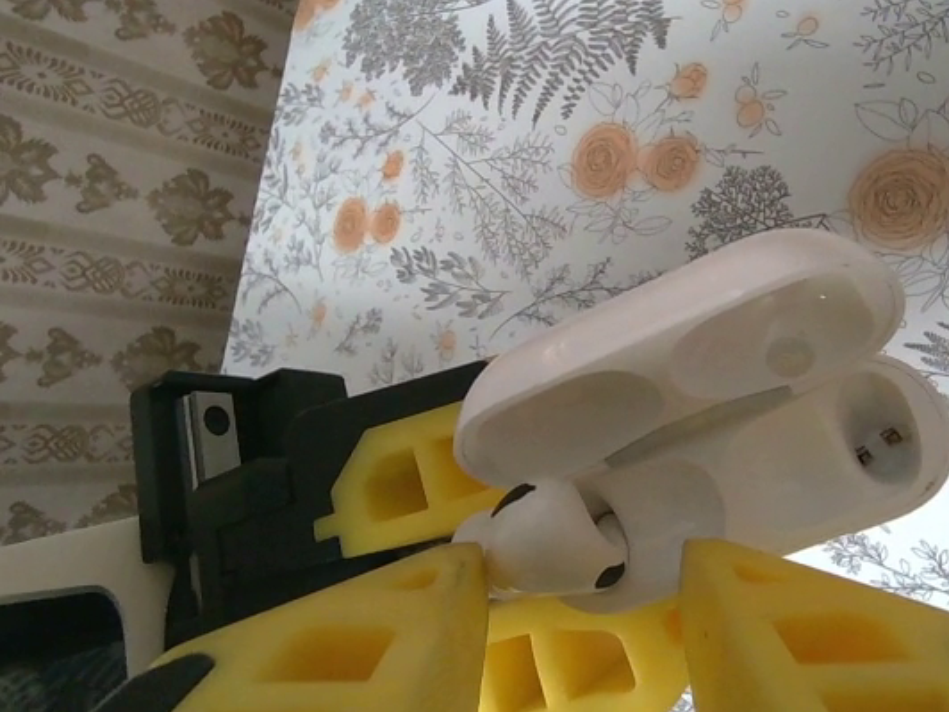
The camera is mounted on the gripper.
Q1. For alignment with the charging case located at (705,352), is a rightward move of the end effector required? (yes/no)
A1. Yes

Q2. What forward distance along the gripper's axis separates the fingertips from the charging case located at (705,352)? Report lengths in metres. Just the number.
A2. 0.011

Q3. Determine how far the end effector tips are from the earbud located at (550,543). Report lengths in metres. Just the number.
A3. 0.006

